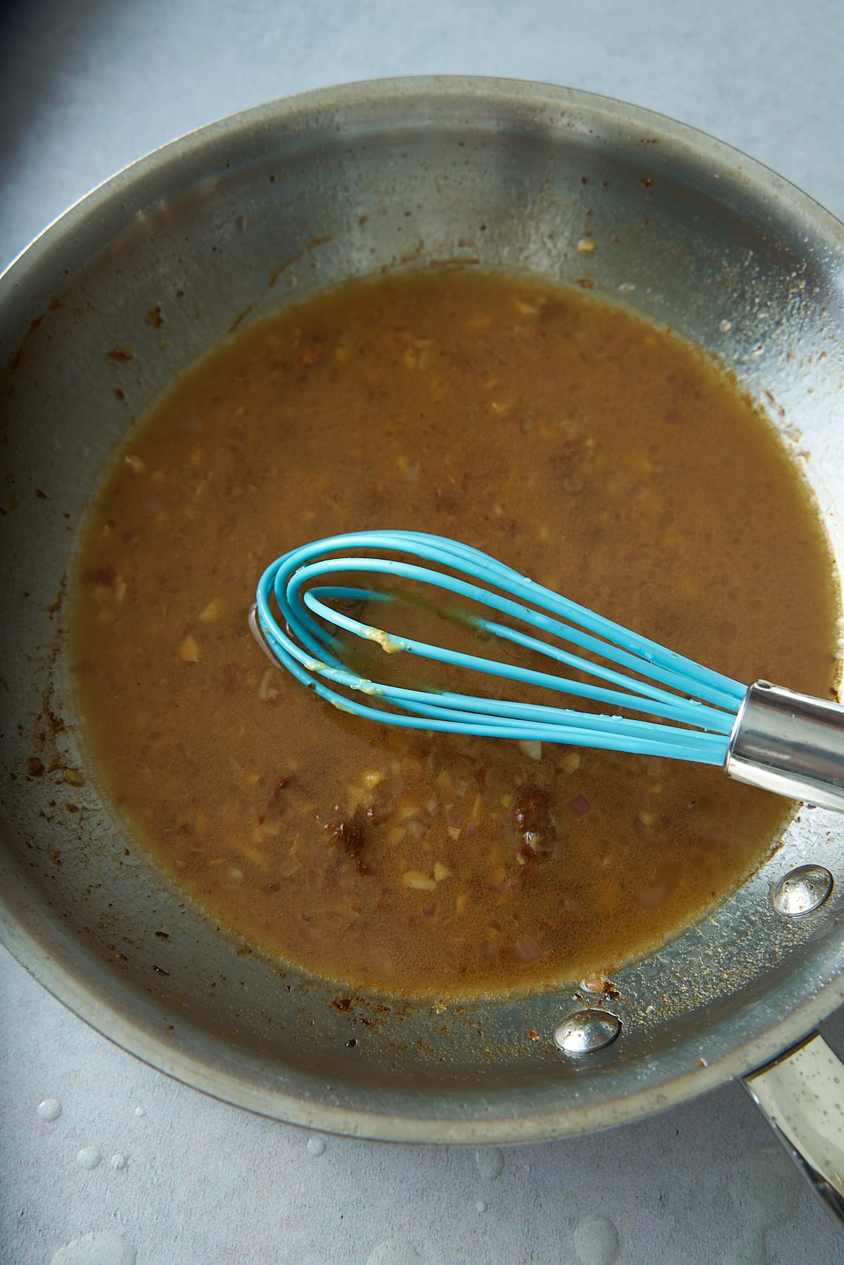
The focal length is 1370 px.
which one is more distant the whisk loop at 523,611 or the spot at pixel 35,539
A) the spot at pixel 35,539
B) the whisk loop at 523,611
A
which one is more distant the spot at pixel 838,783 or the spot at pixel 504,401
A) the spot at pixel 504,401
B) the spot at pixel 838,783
A
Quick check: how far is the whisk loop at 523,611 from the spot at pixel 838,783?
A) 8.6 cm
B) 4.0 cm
A
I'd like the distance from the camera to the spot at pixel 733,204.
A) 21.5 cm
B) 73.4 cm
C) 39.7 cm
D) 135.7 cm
C
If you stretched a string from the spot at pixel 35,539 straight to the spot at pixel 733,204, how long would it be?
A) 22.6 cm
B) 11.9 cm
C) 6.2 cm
A
